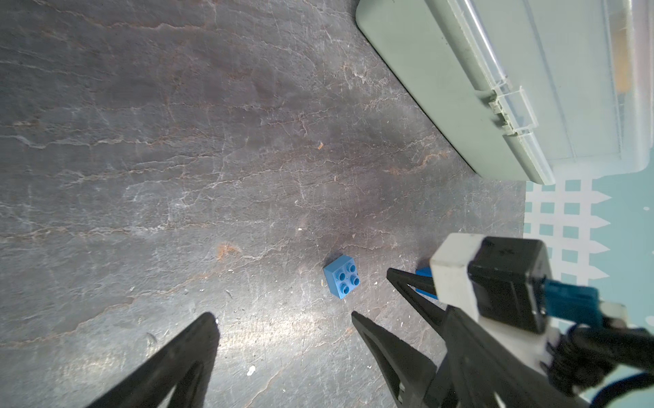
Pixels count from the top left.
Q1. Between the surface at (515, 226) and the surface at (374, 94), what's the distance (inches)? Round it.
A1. Straight line: 23 inches.

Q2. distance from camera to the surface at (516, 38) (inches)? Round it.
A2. Close to 9 inches.

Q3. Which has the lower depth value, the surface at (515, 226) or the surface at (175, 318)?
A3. Looks like the surface at (175, 318).

